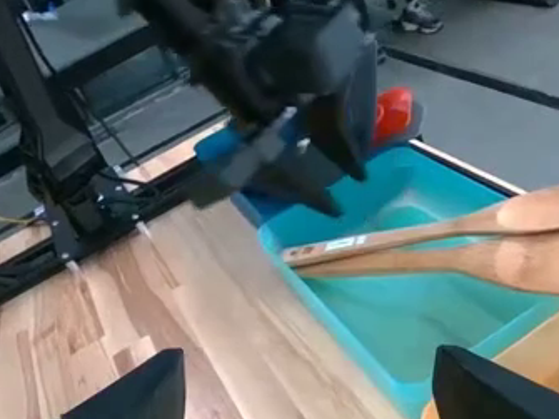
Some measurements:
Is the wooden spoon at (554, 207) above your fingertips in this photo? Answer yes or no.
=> yes
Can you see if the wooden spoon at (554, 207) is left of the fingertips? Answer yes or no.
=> no
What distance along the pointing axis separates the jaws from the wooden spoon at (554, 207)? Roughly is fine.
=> 29 centimetres
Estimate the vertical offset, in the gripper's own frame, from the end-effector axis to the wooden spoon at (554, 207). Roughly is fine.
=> 4 centimetres down
